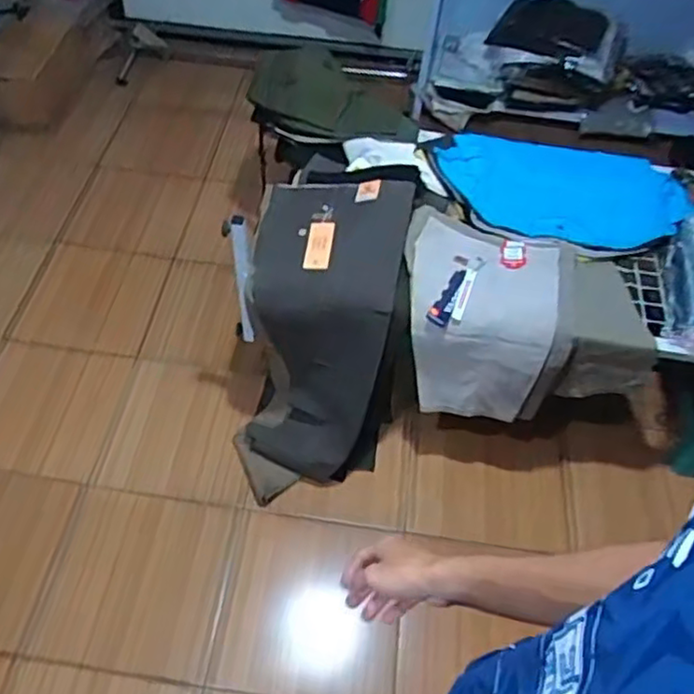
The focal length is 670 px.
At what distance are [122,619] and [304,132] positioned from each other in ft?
4.263

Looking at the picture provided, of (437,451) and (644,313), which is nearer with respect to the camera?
(644,313)

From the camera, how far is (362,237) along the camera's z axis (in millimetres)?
1503

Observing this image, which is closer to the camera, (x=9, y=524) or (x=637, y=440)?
(x=9, y=524)

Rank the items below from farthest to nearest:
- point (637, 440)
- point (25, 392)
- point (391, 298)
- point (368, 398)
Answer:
point (637, 440) > point (25, 392) > point (368, 398) > point (391, 298)

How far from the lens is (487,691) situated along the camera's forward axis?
0.538 metres

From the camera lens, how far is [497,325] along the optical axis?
58.00 inches

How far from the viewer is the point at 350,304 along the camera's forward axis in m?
1.480

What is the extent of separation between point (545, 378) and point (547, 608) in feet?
3.332

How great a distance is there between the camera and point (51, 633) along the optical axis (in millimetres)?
1514

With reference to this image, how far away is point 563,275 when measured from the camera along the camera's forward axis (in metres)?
1.602

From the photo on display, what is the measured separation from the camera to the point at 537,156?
1851mm

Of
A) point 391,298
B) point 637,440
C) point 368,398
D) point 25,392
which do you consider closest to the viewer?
point 391,298

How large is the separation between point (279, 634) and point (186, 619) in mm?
229

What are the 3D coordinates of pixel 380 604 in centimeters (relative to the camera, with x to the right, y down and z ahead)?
(3.8, 29.6, 77.4)

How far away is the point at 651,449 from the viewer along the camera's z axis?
1.981m

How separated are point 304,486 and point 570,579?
1214 millimetres

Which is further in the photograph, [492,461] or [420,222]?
[492,461]

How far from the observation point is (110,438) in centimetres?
184.7

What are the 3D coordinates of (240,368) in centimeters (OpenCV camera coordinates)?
(-31.6, 6.3, 196.1)

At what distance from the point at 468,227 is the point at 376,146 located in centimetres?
33.7

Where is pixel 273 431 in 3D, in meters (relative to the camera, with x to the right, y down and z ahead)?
(-0.196, 0.222, 1.763)

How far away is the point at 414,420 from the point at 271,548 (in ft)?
1.728
